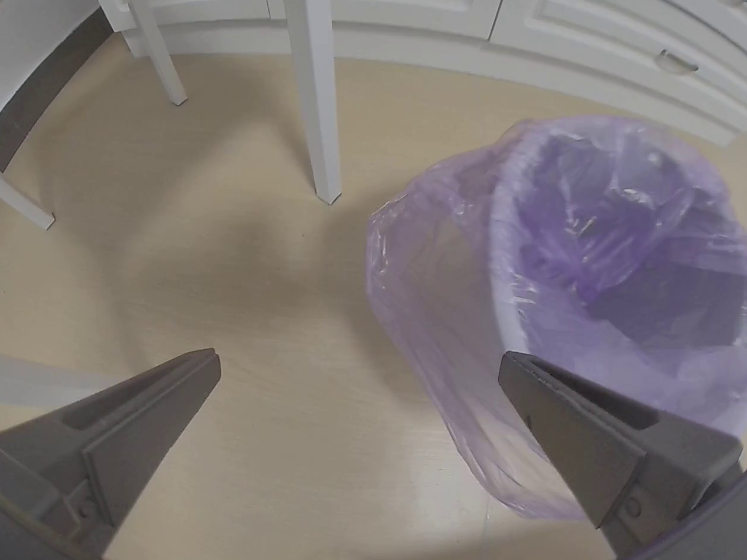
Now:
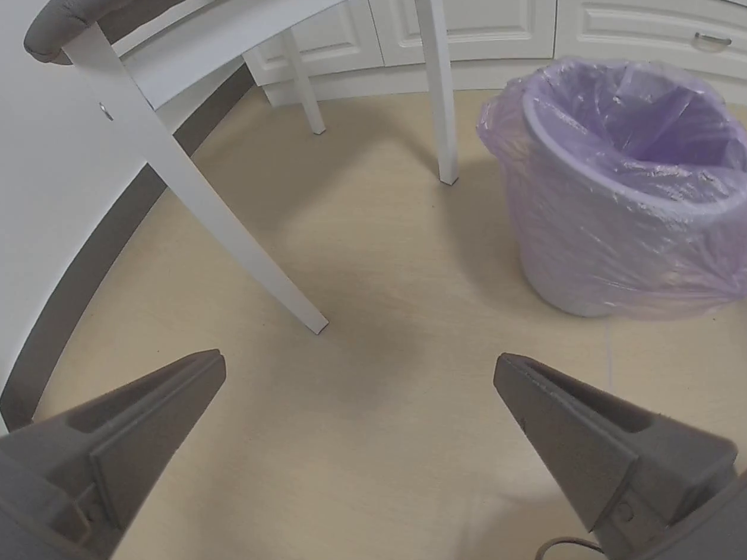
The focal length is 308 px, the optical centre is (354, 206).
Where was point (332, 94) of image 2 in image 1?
[202, 47]
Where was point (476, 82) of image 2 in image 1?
[387, 53]
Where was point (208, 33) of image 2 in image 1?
moved
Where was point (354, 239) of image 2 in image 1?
[200, 276]
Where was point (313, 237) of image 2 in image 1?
[151, 267]
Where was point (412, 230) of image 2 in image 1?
[273, 270]
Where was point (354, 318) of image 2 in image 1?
hidden
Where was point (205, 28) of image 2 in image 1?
moved
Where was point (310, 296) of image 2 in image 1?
[148, 354]
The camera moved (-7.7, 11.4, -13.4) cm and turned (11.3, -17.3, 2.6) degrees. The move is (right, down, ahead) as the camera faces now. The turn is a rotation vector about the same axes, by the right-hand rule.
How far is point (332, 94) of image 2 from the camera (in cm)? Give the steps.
Match in image 1: (202, 47)
Lens distortion: too large to triangulate
Depth by eye ≈ 84.7 cm
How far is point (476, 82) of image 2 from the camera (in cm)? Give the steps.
Match in image 1: (387, 53)
Lens distortion: too large to triangulate
Depth by eye ≈ 70.1 cm
